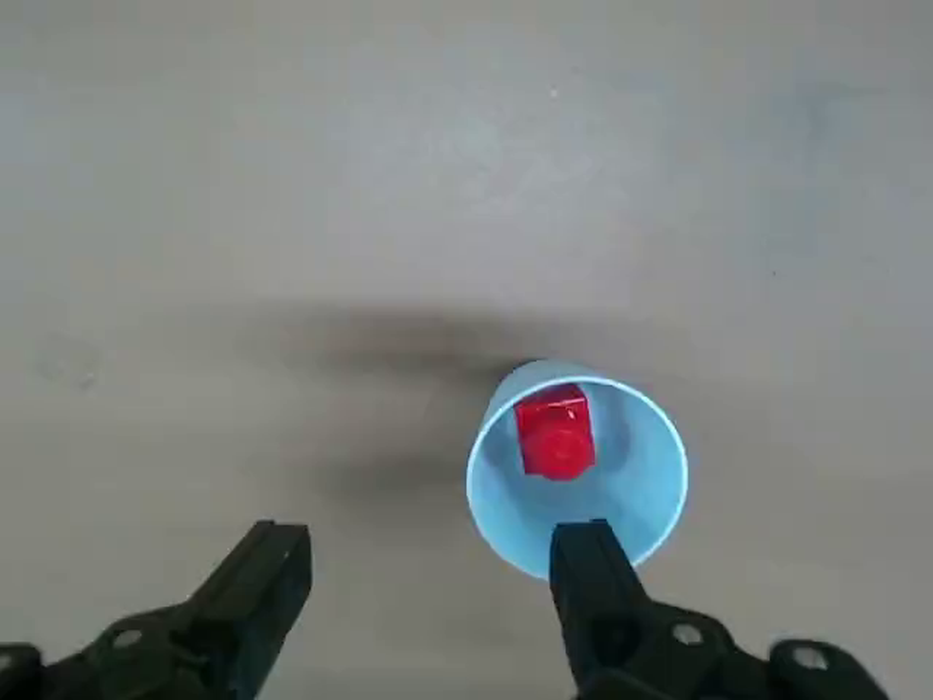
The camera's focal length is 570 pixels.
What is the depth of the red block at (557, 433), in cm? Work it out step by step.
True size ≈ 2.9 cm
Endpoints: (519, 440), (591, 428)
Apparent size = √((591 − 519)² + (440 − 428)²) = 73 px
Distance from the camera = focal length × true size ÷ apparent size = 570 × 2.9 ÷ 73 = 22.6 cm
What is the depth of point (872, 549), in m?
0.290
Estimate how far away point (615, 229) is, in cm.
25.9
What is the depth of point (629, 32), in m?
0.243
